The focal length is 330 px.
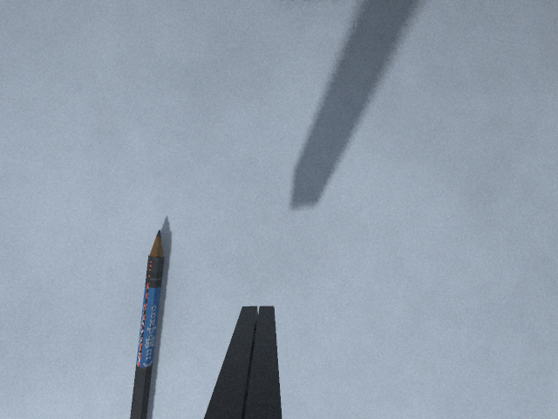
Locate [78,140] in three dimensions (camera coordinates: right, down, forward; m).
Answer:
(-0.091, -0.031, 0.148)

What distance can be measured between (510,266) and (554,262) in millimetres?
24

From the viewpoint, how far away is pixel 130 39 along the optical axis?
0.150 metres

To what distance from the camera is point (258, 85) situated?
0.154 meters

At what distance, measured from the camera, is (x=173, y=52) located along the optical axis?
15.1 cm

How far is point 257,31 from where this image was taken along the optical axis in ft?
0.507

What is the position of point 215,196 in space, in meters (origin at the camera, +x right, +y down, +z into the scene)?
(-0.029, -0.006, 0.152)

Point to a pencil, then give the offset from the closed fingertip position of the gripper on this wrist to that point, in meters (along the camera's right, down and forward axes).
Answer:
(147,331), offset (-0.050, 0.012, 0.020)

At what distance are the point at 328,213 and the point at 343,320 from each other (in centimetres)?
5.2

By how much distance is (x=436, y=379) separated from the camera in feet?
0.518

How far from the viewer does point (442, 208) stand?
0.160 metres

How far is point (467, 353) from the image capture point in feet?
0.523

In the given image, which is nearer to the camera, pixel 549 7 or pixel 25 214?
pixel 25 214

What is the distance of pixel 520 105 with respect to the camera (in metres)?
0.164

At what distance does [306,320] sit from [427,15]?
0.161 m

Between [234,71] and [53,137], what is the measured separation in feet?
0.287
